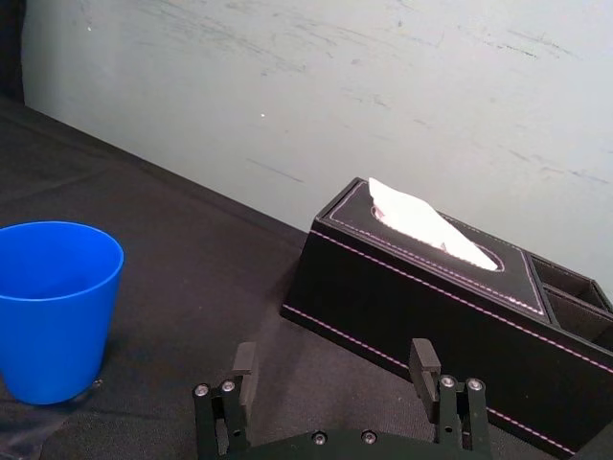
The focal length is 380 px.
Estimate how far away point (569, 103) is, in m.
0.528
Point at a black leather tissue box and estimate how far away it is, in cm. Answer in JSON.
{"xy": [524, 326], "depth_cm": 24.8}
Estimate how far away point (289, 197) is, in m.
0.731
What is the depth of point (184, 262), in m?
0.335
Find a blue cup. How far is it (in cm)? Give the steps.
Position in the image: (60, 267)
Opposite edges: (61, 222), (61, 401)
Apparent size = 401 - 222 = 179 px
True size ~ 9.5 cm
Distance from the camera = focal length * true size / apparent size = 380 * 9.5 / 179 = 20.2 cm
